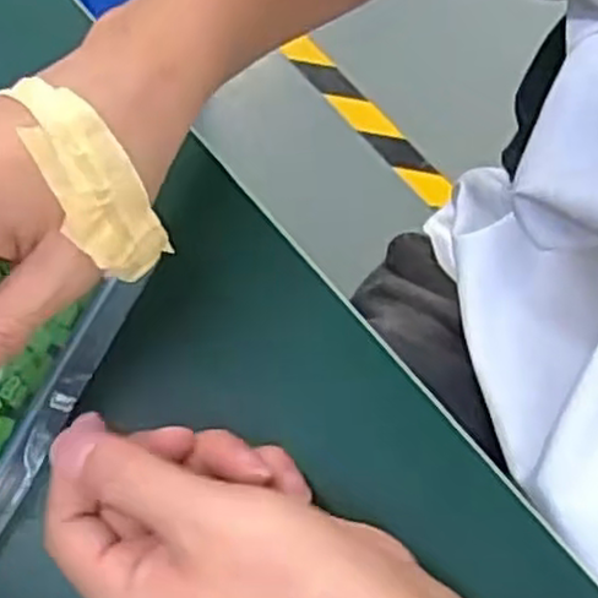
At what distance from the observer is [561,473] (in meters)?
0.40

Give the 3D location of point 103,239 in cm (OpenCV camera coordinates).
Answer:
(-6.5, -1.9, 28.0)

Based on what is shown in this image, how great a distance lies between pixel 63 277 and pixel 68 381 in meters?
0.09

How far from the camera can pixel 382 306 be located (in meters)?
0.51

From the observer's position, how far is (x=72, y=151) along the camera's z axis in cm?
27.0

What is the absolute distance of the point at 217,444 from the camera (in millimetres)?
315

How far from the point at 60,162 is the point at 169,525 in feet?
0.40

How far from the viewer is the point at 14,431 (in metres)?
0.34

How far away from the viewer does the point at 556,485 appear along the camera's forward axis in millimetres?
404

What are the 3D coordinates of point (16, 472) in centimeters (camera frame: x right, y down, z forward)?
(-11.6, 7.1, 33.3)

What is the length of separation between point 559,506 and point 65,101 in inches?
11.13

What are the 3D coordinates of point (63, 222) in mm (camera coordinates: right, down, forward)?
(-76, -24, 269)

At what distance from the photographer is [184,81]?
30.6 cm

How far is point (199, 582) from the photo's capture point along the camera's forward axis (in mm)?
264

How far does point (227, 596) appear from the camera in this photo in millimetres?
260
